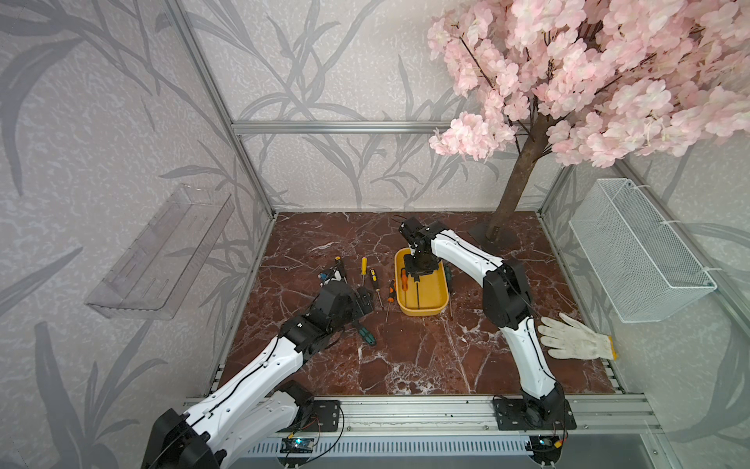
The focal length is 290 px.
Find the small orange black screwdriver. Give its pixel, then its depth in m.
(392, 285), 0.982 m
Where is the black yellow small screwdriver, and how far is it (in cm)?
(374, 276), 100.2 cm
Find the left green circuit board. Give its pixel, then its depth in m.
(293, 445), 0.716 m
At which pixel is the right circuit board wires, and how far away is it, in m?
(546, 449), 0.730 m
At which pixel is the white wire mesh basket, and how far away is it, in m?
(640, 261), 0.643 m
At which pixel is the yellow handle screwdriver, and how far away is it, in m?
(364, 262), 1.045 m
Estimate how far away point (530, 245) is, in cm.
111.7
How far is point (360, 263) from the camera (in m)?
1.043
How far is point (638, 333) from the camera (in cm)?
79.9
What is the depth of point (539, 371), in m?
0.633
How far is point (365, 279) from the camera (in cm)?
102.0
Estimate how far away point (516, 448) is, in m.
0.709
